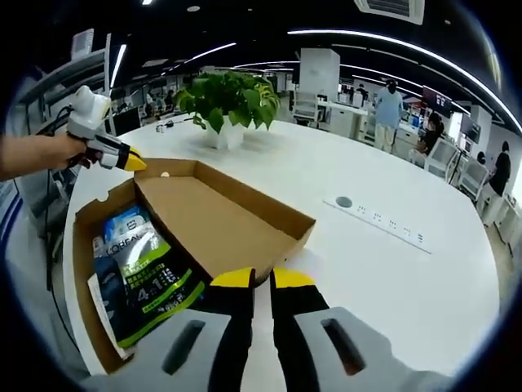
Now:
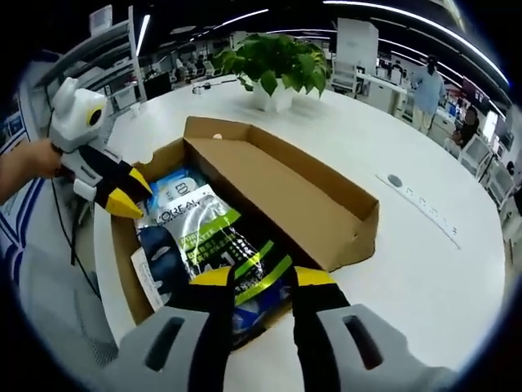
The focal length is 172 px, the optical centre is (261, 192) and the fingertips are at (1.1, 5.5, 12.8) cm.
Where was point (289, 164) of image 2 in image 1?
[230, 196]
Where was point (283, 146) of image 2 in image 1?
[224, 180]
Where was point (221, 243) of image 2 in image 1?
[153, 271]
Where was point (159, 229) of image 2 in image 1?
[109, 259]
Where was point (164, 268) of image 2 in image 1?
[110, 290]
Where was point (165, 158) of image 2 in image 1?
[119, 196]
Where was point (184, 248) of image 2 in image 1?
[125, 275]
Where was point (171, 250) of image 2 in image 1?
[116, 276]
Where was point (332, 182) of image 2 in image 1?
[269, 209]
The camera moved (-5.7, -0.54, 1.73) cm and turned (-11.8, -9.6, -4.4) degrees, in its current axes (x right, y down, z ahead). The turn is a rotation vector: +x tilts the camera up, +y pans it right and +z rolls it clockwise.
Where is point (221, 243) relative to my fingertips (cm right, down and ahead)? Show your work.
Same point in image 1: (153, 271)
Lens distortion: too large to triangulate
Estimated depth ≈ 16.3 cm
Right of the camera ≈ -4.0 cm
Down from the camera ≈ 5.0 cm
Offset = (right, down, depth) − fingertips = (-4.0, 5.0, 16.3) − (1.1, 5.5, 12.8) = (-5.1, -0.5, 3.5) cm
Is that point where the fingertips would close? no
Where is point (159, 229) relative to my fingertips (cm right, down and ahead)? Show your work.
Same point in image 1: (109, 259)
Lens distortion: too large to triangulate
Estimated depth ≈ 17.3 cm
Right of the camera ≈ -12.0 cm
Down from the camera ≈ 4.3 cm
Offset = (right, down, depth) − fingertips = (-12.0, 4.3, 17.3) − (1.1, 5.5, 12.8) = (-13.1, -1.2, 4.5) cm
Is that point where the fingertips would close? no
